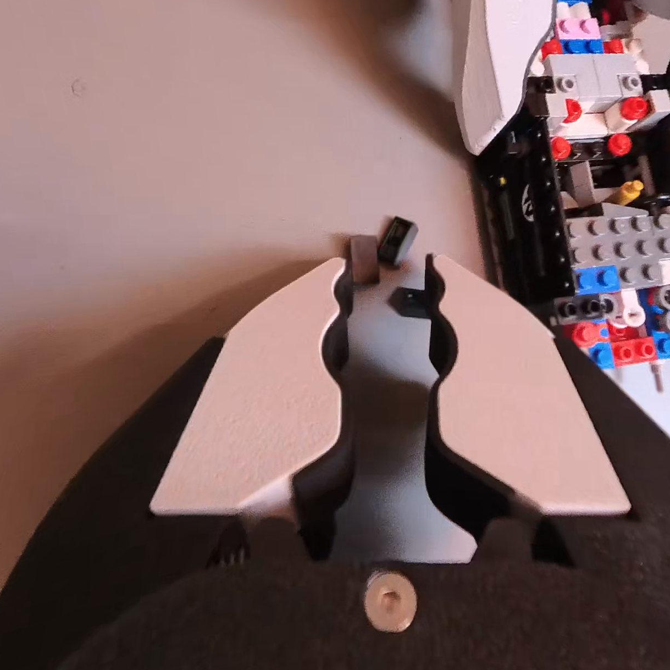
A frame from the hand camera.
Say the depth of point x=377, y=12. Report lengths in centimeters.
Close to 15.0 centimeters.

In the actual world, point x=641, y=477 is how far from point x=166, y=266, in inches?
About 5.3 inches.

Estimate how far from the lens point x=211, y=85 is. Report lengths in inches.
Close to 5.8 inches.

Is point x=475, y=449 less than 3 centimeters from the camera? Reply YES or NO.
NO

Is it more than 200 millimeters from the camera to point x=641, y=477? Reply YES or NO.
NO

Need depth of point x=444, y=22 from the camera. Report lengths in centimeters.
It's roughly 15.1 centimeters from the lens.

